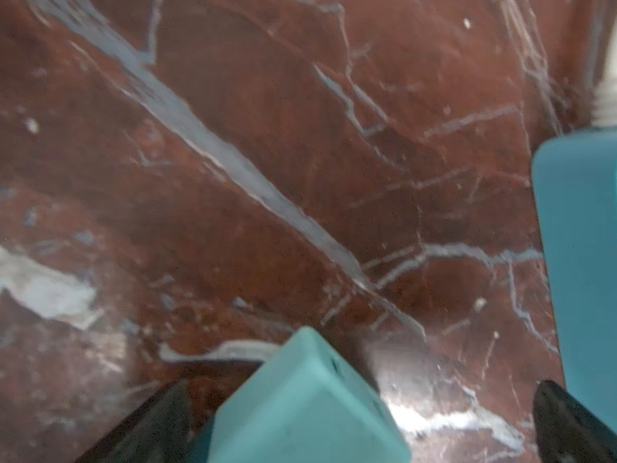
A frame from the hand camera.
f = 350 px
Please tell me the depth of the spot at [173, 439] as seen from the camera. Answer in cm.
9.8
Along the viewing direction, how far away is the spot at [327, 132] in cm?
9.9
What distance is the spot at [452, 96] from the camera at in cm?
10.0
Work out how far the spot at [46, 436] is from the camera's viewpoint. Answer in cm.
10.7
